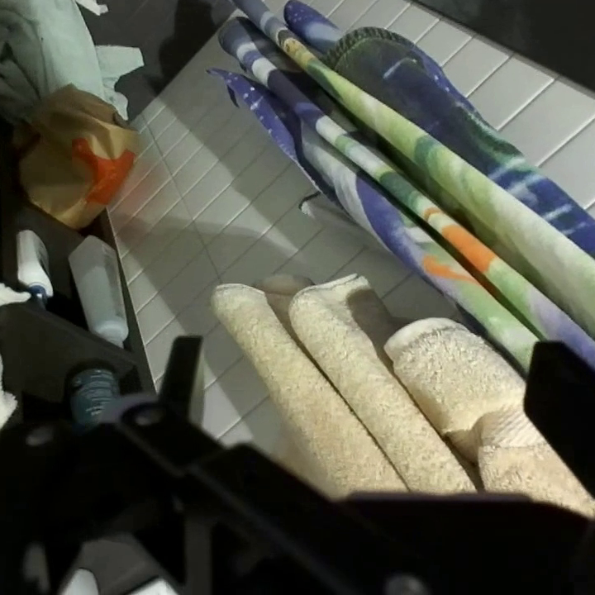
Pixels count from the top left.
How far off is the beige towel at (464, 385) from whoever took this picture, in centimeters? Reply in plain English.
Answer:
Somewhere near 39.8 cm.
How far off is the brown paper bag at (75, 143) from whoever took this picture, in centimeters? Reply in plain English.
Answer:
Somewhere near 100.9 cm.
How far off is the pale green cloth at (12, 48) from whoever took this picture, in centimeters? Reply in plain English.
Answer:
Somewhere near 110.4 cm.
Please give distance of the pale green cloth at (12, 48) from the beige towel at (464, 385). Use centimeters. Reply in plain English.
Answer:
104.8 cm or so.
